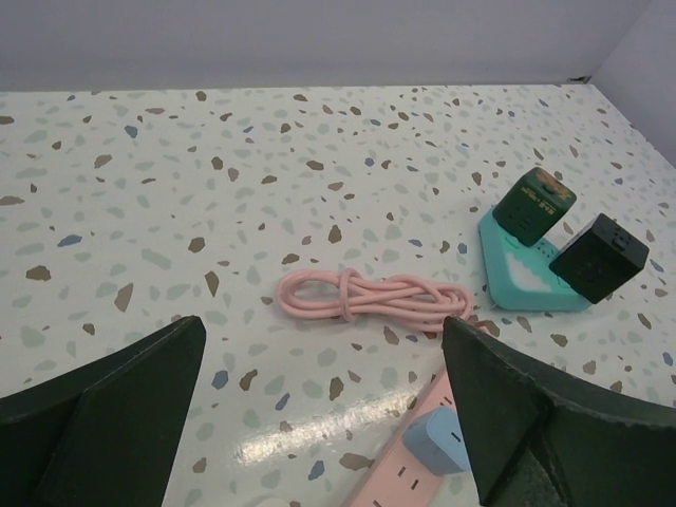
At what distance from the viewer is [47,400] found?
0.246ft

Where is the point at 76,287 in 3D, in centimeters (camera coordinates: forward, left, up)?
(34.8, 22.9, -2.6)

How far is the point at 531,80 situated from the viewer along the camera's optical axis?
77.1 cm

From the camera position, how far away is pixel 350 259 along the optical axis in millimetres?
428

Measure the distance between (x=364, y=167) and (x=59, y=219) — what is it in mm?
327

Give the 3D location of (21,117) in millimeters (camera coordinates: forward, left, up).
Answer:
(436, 346, 149)

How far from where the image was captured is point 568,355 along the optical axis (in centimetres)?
42.2

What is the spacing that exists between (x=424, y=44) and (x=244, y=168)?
1.189 feet

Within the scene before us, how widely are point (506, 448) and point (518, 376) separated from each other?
0.059 ft

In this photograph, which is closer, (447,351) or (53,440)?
(53,440)

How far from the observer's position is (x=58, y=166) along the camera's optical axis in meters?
0.412

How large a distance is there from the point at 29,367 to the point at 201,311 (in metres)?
0.129

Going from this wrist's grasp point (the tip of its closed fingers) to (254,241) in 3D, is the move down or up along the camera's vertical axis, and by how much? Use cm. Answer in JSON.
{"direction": "up", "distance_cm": 4.0}

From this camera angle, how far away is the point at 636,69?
744mm

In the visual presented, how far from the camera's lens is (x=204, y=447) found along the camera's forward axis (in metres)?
0.303

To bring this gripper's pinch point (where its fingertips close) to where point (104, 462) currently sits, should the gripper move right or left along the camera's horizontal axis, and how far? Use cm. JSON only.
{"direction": "left", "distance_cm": 4.2}

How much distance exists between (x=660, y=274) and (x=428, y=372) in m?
0.370

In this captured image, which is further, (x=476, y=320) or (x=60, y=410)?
(x=476, y=320)

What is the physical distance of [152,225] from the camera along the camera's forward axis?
1.306 feet

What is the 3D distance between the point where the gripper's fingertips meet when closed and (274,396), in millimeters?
213

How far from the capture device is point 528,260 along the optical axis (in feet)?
1.398

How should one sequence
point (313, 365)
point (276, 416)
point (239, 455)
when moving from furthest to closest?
point (313, 365)
point (276, 416)
point (239, 455)

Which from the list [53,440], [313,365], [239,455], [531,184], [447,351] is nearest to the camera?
[53,440]

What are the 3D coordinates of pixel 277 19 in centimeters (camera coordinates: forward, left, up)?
(52.1, 8.6, 30.3)

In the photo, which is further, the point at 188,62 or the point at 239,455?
the point at 188,62

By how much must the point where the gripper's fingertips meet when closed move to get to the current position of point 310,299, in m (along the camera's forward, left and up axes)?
(0.244, 0.025, -0.016)

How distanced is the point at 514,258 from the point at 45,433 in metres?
0.417
